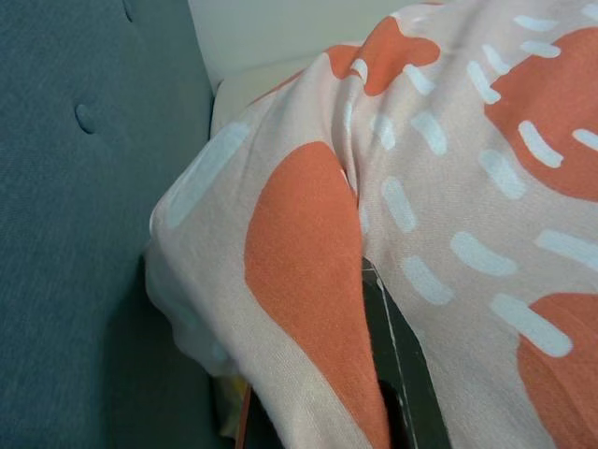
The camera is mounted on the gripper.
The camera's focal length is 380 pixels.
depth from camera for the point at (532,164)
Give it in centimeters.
It's 10.9 cm away.
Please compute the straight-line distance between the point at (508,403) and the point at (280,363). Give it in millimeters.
The distance is about 46 mm.
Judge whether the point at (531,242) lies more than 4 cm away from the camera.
yep
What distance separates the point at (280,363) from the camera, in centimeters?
Roughly 6.8 cm.
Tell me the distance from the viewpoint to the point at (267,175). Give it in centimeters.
Estimated at 9.7 cm.
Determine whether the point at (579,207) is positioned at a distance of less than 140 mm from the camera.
yep
